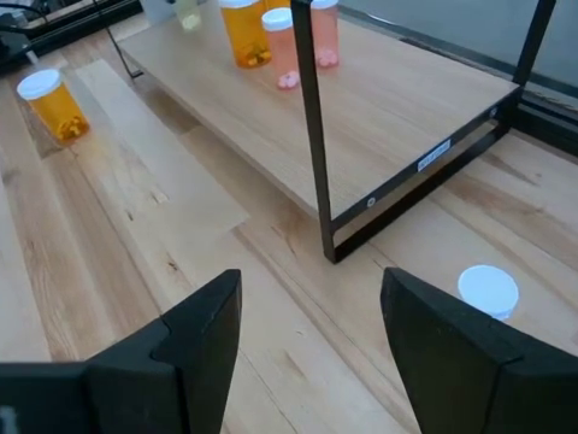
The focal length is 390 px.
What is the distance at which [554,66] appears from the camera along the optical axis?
1.783 m

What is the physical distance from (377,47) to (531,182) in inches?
7.24

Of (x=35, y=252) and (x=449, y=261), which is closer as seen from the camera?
(x=449, y=261)

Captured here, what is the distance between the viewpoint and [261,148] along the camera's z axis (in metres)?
0.305

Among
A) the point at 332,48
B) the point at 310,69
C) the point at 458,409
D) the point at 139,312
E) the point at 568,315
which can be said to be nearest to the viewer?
the point at 458,409

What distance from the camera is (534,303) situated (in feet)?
0.795

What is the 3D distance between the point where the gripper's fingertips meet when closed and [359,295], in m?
0.162

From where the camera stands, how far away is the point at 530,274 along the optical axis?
255mm

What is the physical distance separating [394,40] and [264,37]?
12.5cm

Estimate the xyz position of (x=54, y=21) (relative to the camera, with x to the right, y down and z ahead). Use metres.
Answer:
(-0.395, -0.330, 0.642)

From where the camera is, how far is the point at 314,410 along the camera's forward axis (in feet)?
0.722

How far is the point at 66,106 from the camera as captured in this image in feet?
1.377

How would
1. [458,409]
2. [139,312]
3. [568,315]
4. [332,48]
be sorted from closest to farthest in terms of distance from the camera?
[458,409] < [568,315] < [139,312] < [332,48]

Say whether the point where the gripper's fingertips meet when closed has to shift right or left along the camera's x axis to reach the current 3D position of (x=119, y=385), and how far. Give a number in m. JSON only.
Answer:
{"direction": "left", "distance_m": 0.026}

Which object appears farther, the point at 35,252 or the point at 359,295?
the point at 35,252

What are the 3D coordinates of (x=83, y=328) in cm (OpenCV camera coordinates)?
(-14.9, 8.1, 27.7)

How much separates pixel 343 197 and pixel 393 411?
0.425ft

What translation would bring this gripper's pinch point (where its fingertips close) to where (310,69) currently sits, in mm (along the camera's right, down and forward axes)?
(1, -81, 56)

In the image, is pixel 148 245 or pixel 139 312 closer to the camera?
pixel 139 312

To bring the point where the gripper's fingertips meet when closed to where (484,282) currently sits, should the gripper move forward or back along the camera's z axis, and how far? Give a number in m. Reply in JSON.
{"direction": "forward", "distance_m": 0.082}

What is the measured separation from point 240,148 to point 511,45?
7.101ft

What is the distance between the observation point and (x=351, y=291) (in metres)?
0.265

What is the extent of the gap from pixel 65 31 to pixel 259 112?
48.9 centimetres

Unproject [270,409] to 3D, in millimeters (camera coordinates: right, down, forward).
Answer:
(-11, 111, 224)

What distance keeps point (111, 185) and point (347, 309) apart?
260 mm

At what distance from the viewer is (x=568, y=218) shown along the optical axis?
27.7 centimetres

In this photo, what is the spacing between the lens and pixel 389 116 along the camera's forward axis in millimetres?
307
